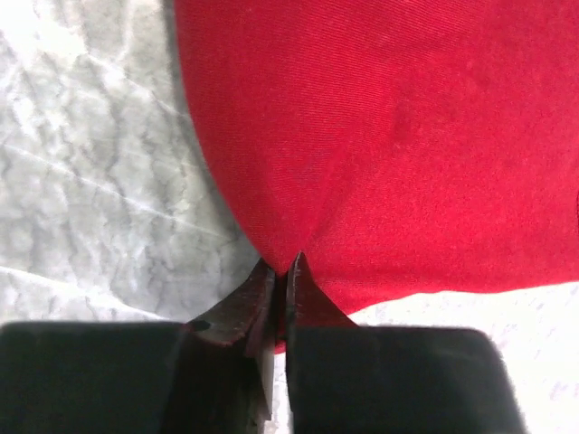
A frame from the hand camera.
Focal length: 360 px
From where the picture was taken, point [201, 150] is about 12.3 centimetres away.
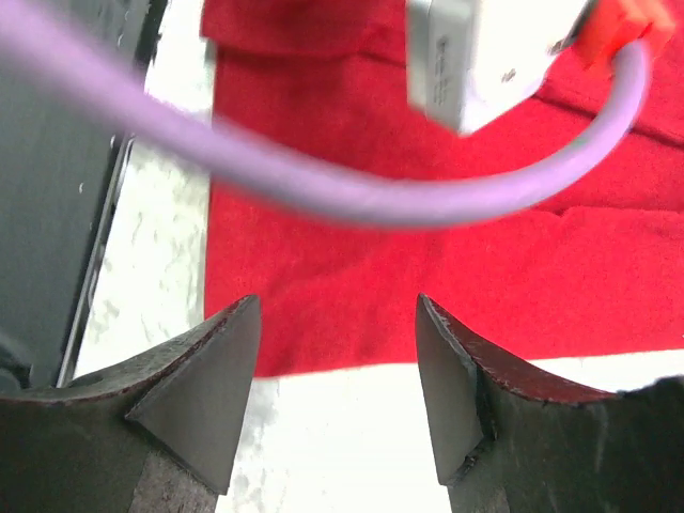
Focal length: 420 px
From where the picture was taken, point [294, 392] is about 25.0 centimetres away.
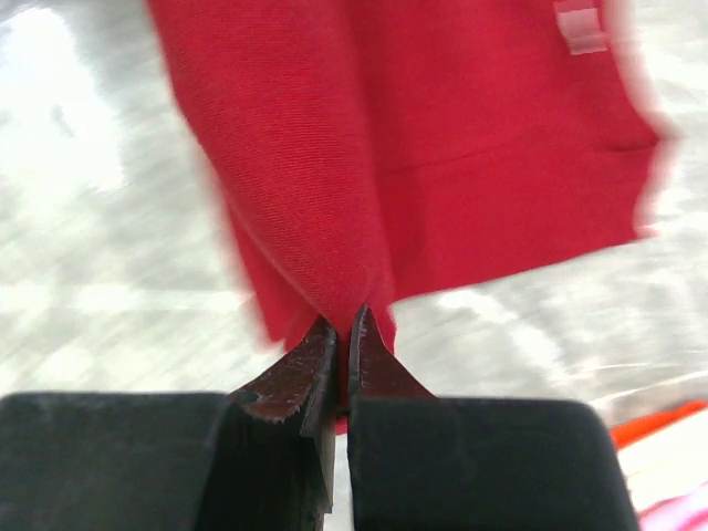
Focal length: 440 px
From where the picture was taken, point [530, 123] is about 25.7 centimetres away.
